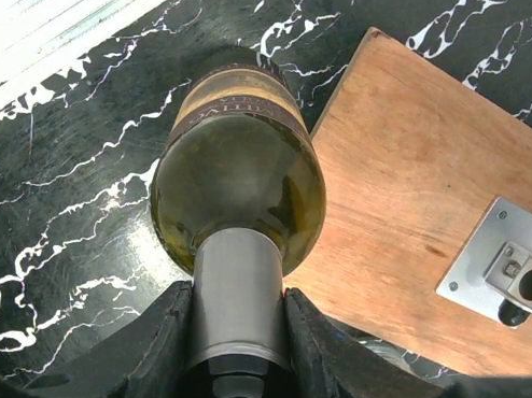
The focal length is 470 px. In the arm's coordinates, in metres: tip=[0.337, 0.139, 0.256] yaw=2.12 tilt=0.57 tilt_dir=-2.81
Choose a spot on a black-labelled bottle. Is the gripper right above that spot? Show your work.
Black-labelled bottle: pixel (238, 188)
Where the gripper would land: (237, 296)
Offset right in the picture ≈ 0.003 m
Offset up in the picture ≈ 0.032 m
Picture right, in the arm's axes = (cos(yaw), sin(yaw)) = (cos(2.12), sin(2.12)) = (-0.522, 0.853)
Picture up, in the arm's axes = (-sin(yaw), cos(yaw)) = (-0.853, -0.522)
Move = offset right × picture right + offset up × picture up = 0.003 × (-0.522, 0.853) + 0.032 × (-0.853, -0.522) = (-0.029, -0.014) m
Target = tip + move = (0.337, 0.139) + (-0.029, -0.014) = (0.308, 0.125) m
Distance to move = √((-0.029)² + (-0.014)²) = 0.032 m
Lined up (within 0.02 m)? 0.032 ≥ 0.02, so no
